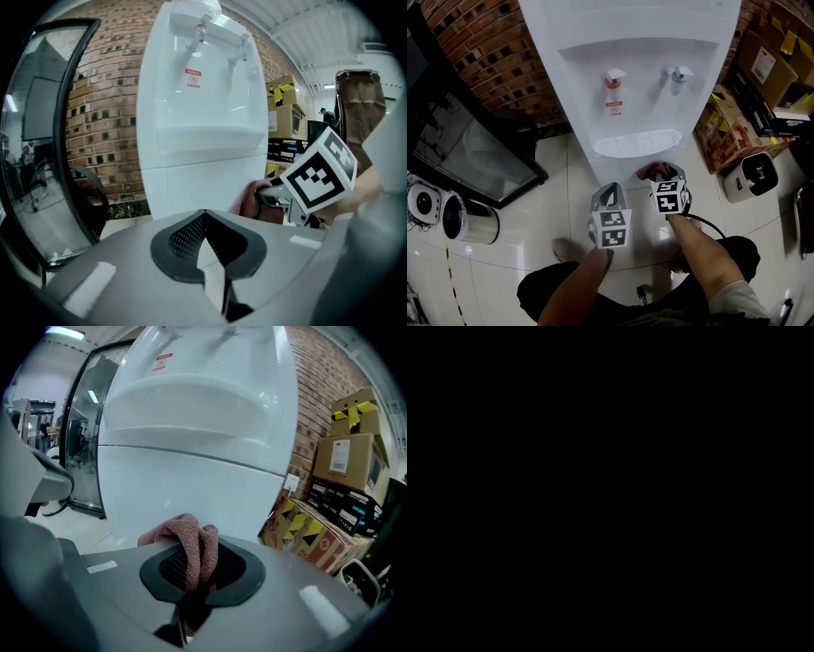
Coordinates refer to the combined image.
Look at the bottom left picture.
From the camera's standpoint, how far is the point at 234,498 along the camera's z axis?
0.095 meters

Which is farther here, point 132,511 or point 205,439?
point 132,511

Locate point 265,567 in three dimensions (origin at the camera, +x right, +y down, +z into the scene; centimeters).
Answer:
(3.9, 4.9, 4.4)

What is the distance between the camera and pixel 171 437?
86 millimetres

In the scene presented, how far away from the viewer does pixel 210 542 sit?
0.076 meters

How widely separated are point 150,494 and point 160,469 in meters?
0.035

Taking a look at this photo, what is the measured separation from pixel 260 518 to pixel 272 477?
0.152ft

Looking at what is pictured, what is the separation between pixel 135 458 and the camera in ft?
0.335

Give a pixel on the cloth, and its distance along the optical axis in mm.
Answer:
(190, 546), 69 mm

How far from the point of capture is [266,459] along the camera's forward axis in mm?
78

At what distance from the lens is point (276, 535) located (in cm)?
39.3

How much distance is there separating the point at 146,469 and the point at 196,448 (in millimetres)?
65

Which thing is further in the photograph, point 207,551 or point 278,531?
point 278,531

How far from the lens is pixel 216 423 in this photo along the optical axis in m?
0.074

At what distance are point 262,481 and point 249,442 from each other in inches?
1.53

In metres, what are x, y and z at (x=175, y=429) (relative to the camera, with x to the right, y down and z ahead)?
(-0.027, -0.057, 0.082)

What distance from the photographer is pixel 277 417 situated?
0.208 feet

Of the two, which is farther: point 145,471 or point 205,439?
point 145,471
